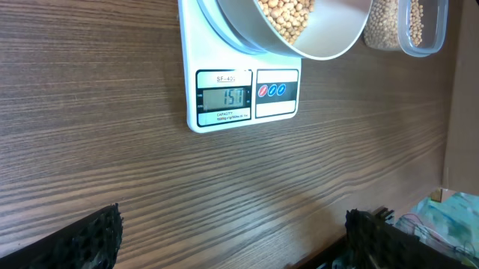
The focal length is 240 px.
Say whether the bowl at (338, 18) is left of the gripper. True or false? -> False.
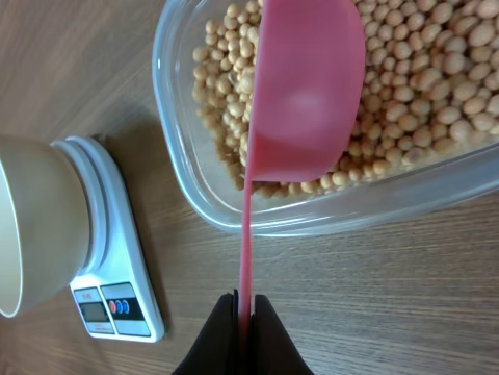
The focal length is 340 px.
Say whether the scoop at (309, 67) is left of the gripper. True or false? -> False.
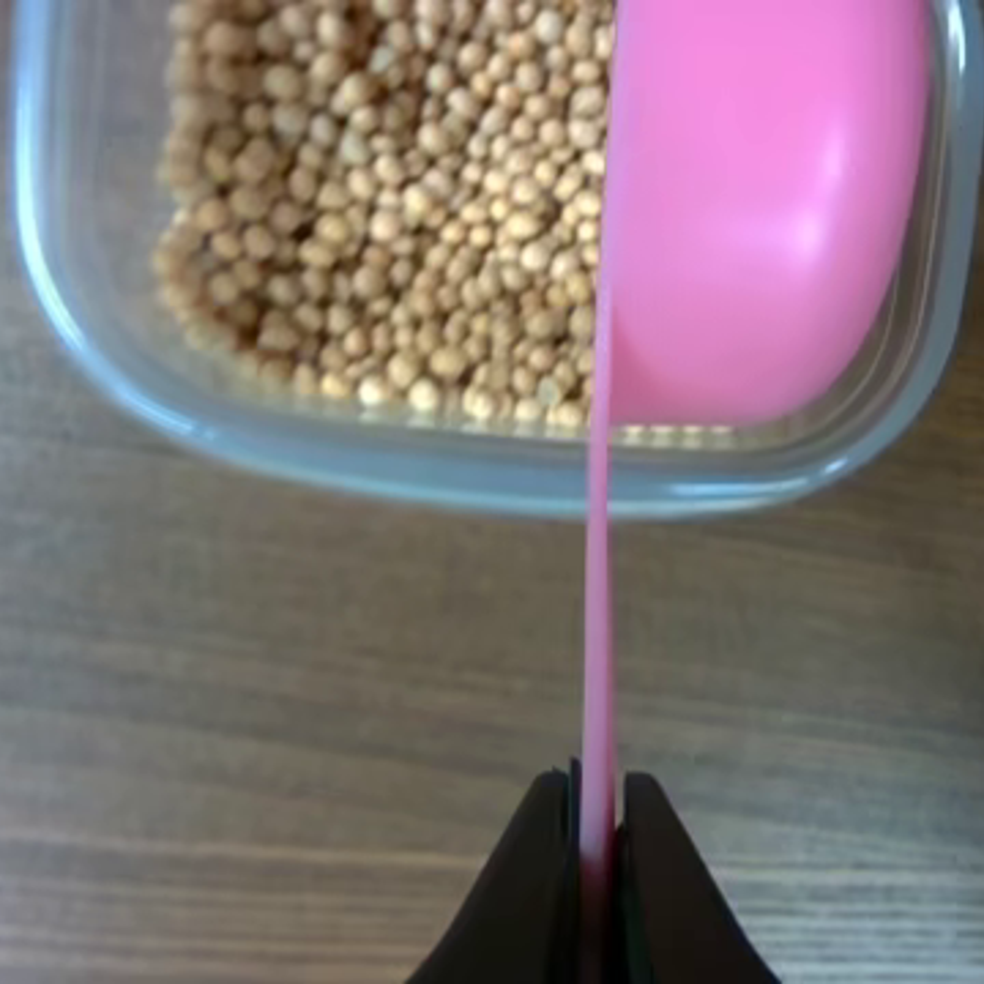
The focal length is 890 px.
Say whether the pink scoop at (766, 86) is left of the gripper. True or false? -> False.
